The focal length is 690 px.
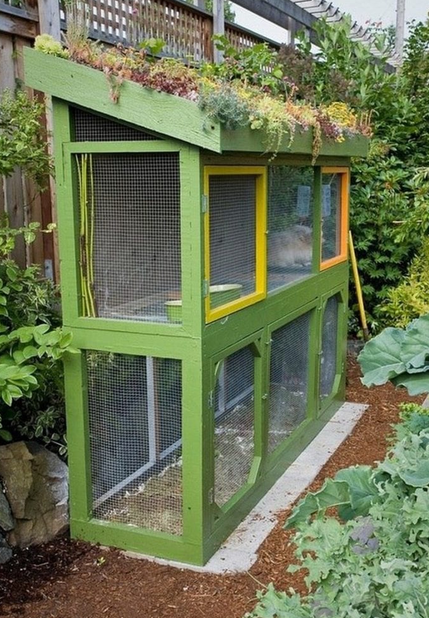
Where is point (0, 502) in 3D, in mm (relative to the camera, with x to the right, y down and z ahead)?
(-953, 862, 3058)

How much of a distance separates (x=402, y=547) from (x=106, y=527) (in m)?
1.78

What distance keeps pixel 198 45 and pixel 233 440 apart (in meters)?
3.37

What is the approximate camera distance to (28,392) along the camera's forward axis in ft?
9.37

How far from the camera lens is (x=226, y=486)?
11.0 ft

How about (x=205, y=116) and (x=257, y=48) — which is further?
(x=257, y=48)

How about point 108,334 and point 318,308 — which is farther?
point 318,308

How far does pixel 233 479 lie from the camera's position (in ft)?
11.2

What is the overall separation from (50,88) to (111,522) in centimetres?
196

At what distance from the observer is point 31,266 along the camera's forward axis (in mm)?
3362

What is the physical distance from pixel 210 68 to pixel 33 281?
1.52 meters

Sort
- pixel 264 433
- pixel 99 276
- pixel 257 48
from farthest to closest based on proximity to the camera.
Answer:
1. pixel 257 48
2. pixel 264 433
3. pixel 99 276

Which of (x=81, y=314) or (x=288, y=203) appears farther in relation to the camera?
(x=288, y=203)

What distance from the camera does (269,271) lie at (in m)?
3.71

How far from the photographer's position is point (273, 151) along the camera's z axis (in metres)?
3.25

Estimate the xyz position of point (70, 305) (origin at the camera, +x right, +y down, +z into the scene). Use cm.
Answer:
(-65, -1, 309)

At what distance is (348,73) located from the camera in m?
7.04

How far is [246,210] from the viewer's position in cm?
334

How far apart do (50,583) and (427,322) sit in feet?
6.29

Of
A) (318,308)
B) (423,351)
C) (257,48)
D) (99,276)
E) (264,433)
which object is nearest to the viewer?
(423,351)

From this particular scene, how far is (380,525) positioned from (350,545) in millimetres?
99

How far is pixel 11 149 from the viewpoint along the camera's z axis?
3.17m

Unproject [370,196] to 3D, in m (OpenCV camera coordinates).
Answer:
(1.47, -1.06, 6.49)
